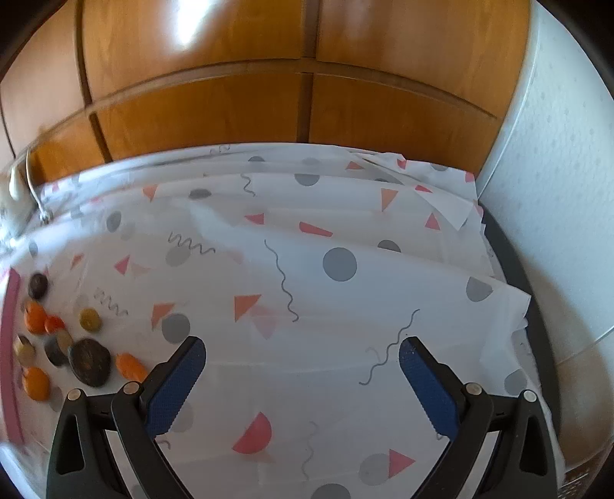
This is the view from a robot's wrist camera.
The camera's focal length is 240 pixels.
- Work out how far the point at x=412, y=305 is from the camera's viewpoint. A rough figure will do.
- ~20 centimetres
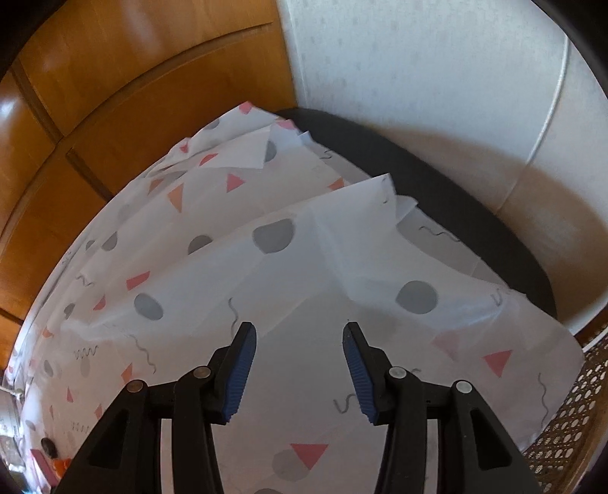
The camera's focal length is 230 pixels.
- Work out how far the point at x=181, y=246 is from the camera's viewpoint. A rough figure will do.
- ~24 centimetres
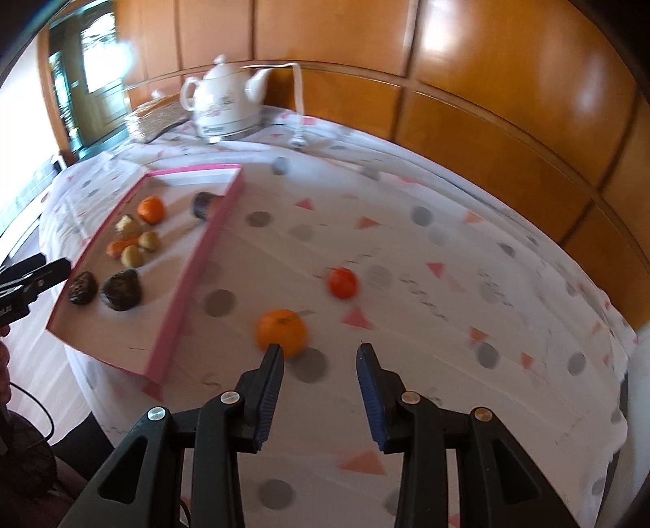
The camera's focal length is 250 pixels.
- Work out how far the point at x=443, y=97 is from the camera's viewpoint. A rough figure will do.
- ~29 centimetres
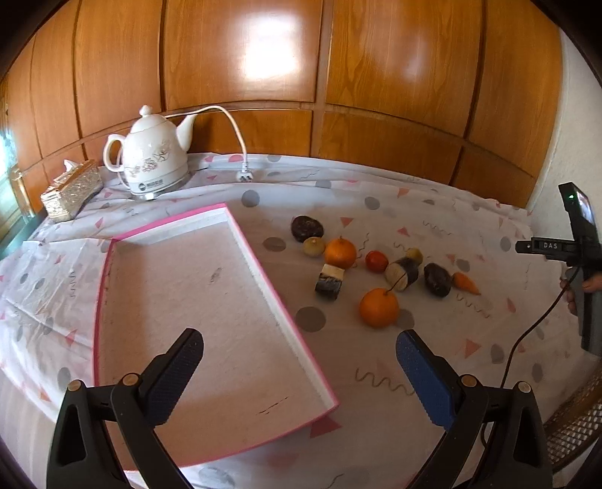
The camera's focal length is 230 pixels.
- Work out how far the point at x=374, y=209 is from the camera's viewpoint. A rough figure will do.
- ~40 centimetres
